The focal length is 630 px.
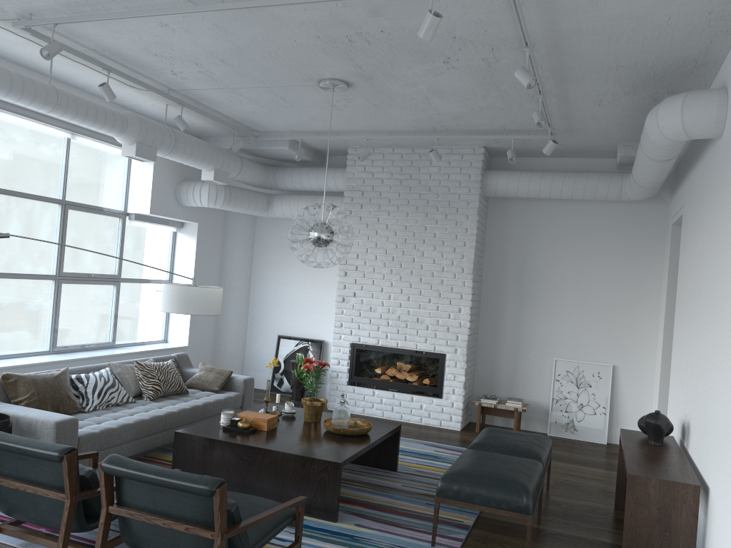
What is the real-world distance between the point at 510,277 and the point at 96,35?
5.06 m

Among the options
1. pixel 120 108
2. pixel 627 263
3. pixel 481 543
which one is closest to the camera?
pixel 481 543

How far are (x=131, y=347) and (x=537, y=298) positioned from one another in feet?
15.8

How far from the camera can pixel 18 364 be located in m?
5.73

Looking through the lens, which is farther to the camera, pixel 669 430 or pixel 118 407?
pixel 118 407

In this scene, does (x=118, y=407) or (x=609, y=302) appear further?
(x=609, y=302)

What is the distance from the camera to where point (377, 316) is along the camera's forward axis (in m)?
7.50

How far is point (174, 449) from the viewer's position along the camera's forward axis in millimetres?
4579

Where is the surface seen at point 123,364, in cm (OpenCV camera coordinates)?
(-217, 81, 567)

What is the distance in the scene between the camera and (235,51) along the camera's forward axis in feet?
15.5

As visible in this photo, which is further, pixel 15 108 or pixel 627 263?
pixel 627 263

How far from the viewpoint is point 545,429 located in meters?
7.36

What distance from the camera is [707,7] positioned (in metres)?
3.42

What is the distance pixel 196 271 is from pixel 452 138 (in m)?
3.70

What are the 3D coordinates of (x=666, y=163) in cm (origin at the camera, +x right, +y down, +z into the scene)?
(234, -86, 493)

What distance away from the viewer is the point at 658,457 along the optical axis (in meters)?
4.08

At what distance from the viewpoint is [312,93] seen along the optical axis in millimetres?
5640

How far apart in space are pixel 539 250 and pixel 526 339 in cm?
106

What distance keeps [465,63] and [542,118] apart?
768 mm

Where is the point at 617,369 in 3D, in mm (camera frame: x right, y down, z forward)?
(2835, 1074, 7132)

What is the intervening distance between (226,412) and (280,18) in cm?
286

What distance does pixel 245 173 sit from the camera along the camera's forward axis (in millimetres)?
7684

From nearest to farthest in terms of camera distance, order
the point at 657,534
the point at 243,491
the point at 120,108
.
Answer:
1. the point at 657,534
2. the point at 243,491
3. the point at 120,108
